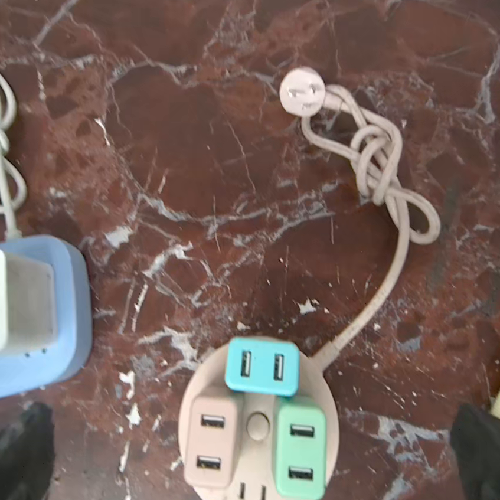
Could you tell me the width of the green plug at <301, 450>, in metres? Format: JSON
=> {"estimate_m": 0.026}
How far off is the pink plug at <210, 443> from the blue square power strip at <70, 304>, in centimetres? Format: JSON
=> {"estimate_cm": 13.6}
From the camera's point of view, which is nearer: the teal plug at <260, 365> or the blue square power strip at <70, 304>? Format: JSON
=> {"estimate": "teal plug"}
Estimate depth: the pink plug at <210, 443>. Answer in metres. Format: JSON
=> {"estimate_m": 0.210}
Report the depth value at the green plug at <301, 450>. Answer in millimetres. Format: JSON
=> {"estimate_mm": 207}
